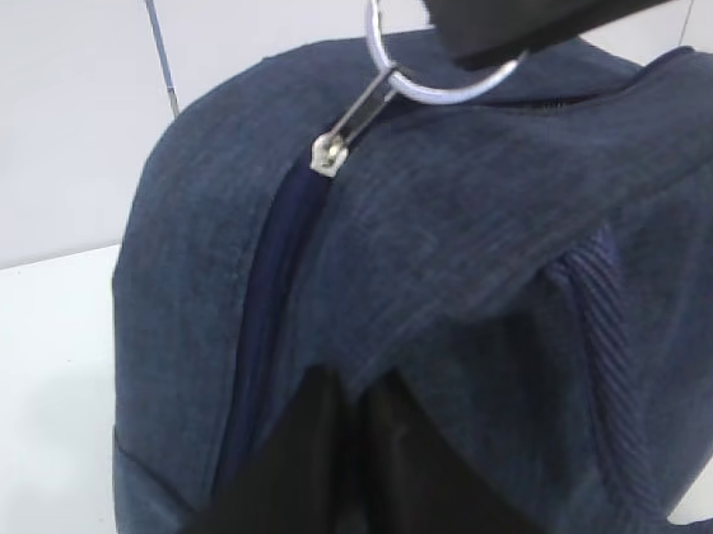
Q1. When you look at this photo, can you tell me which of the two, point x=134, y=14 or point x=66, y=251, is positioned farther away from the camera that took it? Tell me briefly.
A1. Probably point x=66, y=251.

Q2. What's the distance to point x=93, y=403 from the camera position? [cm] Answer in a sentence.
A2. Point x=93, y=403 sits about 31.8 centimeters away.

Q3. What's the camera depth reading for point x=299, y=24? [cm] Tell me briefly.
A3. Around 38.8 centimeters.

Q4. Tell me which of point x=192, y=74 and point x=75, y=462 sits nearer to the lens. Answer in a sentence.
A4. Point x=75, y=462 is nearer.

Q5. Distance between point x=75, y=462 and point x=299, y=24 please
[cm] Answer in a sentence.
A5. My estimate is 27.7 centimeters.

Q6. Tell me if point x=197, y=530 is nearer to the camera than 9.2 centimeters.
A6. Yes.

